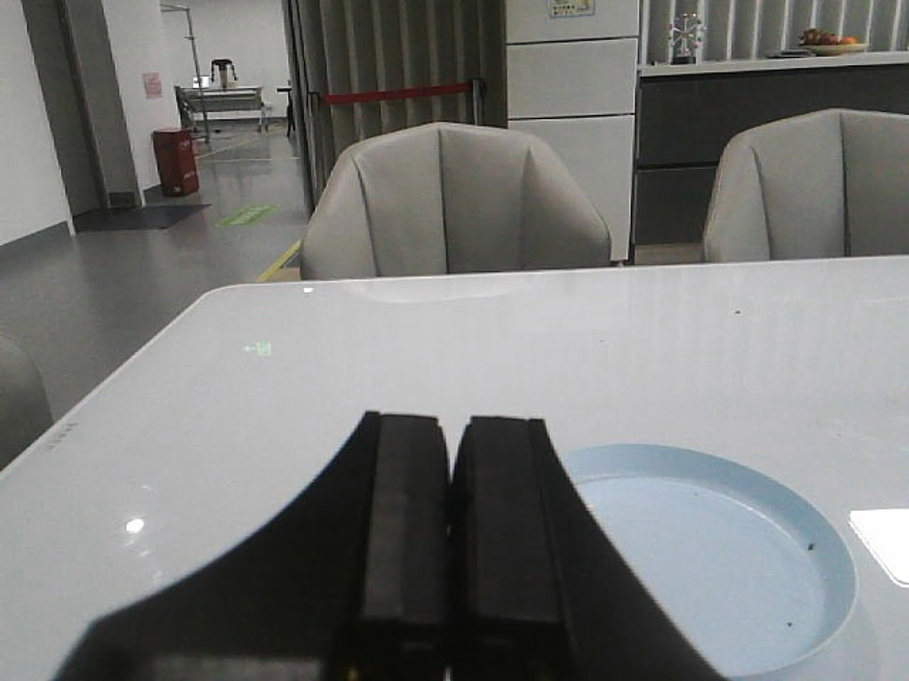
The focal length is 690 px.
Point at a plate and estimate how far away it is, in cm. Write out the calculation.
Pixel: (710, 552)
Edges: (648, 446), (815, 650)
Size in the image = √((815 - 648)² + (650 - 446)²) = 264 px
Physical size ≈ 15.6 cm
Depth = focal length · physical size / size in the image = 690 · 15.6 / 264 = 40.8 cm
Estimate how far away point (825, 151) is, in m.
1.073
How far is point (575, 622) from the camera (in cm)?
7.0
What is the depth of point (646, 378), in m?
0.602
